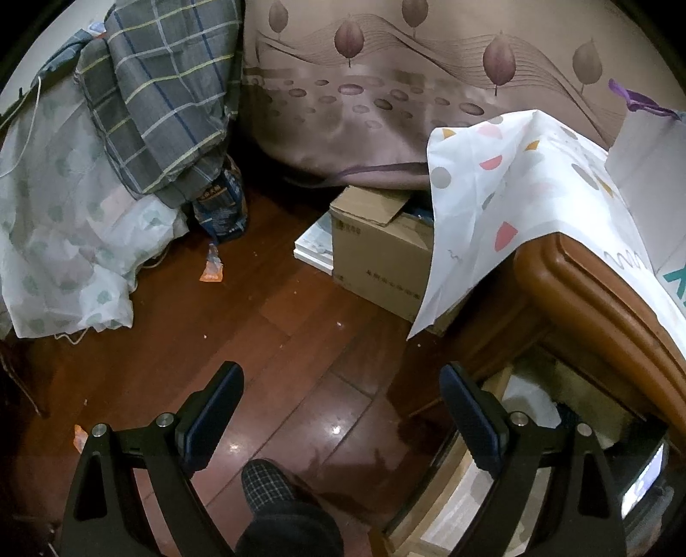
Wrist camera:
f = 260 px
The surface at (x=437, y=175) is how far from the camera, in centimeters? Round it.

Maybe 34 centimeters.

